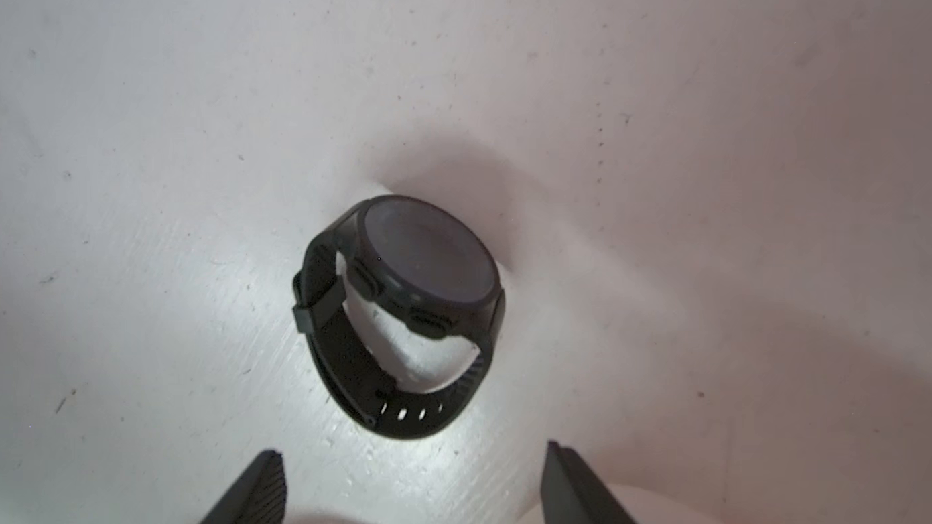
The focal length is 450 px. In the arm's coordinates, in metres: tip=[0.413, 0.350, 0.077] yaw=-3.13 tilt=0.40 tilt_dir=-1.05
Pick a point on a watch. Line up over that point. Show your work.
Watch: pixel (421, 273)
Going straight down, the gripper lands at: (456, 370)
Gap right in the picture ≈ -0.006 m
Gap up in the picture ≈ 0.035 m
Picture right, in the arm's axes = (cos(yaw), sin(yaw)) = (cos(-3.13), sin(-3.13)) = (-1.000, -0.012)
Picture up, in the arm's axes = (-sin(yaw), cos(yaw)) = (0.012, -1.000)
Move = gap right × picture right + gap up × picture up = -0.006 × (-1.000, -0.012) + 0.035 × (0.012, -1.000) = (0.006, -0.035) m
Target = tip + move = (0.413, 0.350) + (0.006, -0.035) = (0.419, 0.315) m
Distance to move = √(0.006² + (-0.035)²) = 0.036 m
Already lined up (within 0.02 m)? 0.036 ≥ 0.02, so no
